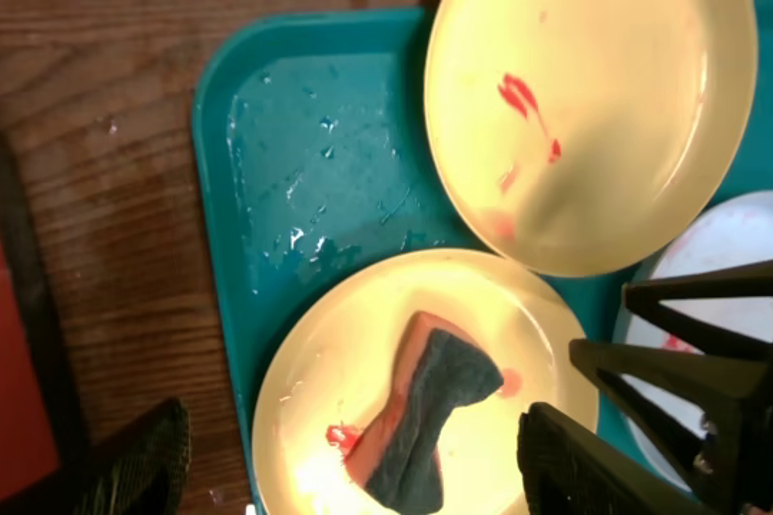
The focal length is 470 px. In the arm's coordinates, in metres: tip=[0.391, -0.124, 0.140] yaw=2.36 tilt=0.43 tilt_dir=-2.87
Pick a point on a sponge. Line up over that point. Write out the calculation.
Sponge: pixel (445, 372)
Where the gripper would land: (292, 301)
Offset right in the image ≈ 0.071 m
Offset up in the image ≈ -0.031 m
Image right, in the arm's axes = (cos(yaw), sin(yaw)) = (cos(2.36), sin(2.36)) = (-0.710, 0.704)
Image up, in the arm's axes = (-sin(yaw), cos(yaw)) = (-0.704, -0.710)
Move = offset right × image right + offset up × image up = 0.071 × (-0.710, 0.704) + (-0.031) × (-0.704, -0.710) = (-0.029, 0.072) m
Target = tip + move = (0.391, -0.124) + (-0.029, 0.072) = (0.362, -0.052) m
Length of the move = √((-0.029)² + 0.072²) = 0.078 m
Lined up to begin with (within 0.02 m)? 0.078 ≥ 0.02, so no
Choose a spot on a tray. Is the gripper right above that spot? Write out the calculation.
Tray: pixel (324, 199)
Where the gripper would land: (292, 301)
Offset right in the image ≈ 0.016 m
Offset up in the image ≈ 0.051 m
Image right, in the arm's axes = (cos(yaw), sin(yaw)) = (cos(2.36), sin(2.36)) = (-0.710, 0.704)
Image up, in the arm's axes = (-sin(yaw), cos(yaw)) = (-0.704, -0.710)
Move = offset right × image right + offset up × image up = 0.016 × (-0.710, 0.704) + 0.051 × (-0.704, -0.710) = (-0.047, -0.025) m
Target = tip + move = (0.391, -0.124) + (-0.047, -0.025) = (0.344, -0.149) m
Length of the move = √((-0.047)² + (-0.025)²) = 0.053 m
Lined up (within 0.02 m)? 0.053 ≥ 0.02, so no
